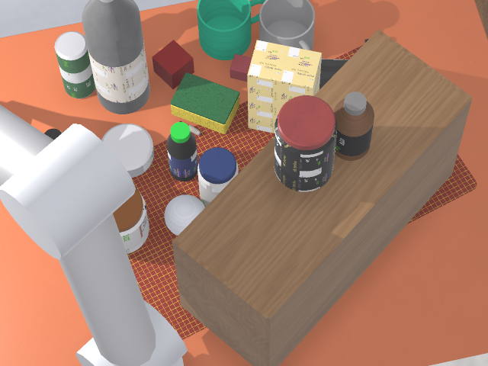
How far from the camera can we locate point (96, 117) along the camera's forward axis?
2.431 metres

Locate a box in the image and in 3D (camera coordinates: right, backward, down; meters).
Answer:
[279,81], at (0.054, -2.254, -0.155)

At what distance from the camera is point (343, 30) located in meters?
2.497

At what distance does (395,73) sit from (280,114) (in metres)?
0.265

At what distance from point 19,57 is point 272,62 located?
18.54 inches

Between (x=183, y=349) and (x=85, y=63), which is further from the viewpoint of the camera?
(x=85, y=63)

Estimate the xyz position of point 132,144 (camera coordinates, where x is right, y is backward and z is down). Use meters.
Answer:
(-0.178, -2.370, -0.062)

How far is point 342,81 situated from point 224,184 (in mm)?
252

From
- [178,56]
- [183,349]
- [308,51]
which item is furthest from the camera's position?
[178,56]

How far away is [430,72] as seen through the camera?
2171mm

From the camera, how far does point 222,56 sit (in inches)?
97.01

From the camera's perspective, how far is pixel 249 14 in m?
2.405

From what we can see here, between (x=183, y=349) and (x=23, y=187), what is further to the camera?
(x=183, y=349)

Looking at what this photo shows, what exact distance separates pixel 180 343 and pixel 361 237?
30.1 cm

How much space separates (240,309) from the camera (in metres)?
2.065

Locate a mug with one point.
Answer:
(287, 23)

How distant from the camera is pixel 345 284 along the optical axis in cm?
225.9

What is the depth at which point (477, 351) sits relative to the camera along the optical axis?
225.2 centimetres

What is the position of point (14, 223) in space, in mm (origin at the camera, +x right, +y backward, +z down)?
(-364, -2351, 65)
